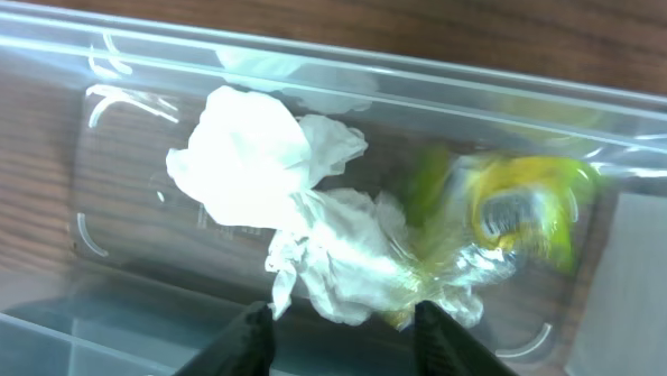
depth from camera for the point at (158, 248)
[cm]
22.1 cm

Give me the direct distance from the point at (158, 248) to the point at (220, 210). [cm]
8.1 cm

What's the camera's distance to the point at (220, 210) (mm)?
167 mm

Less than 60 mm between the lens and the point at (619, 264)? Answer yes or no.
no

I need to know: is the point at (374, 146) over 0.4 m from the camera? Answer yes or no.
no

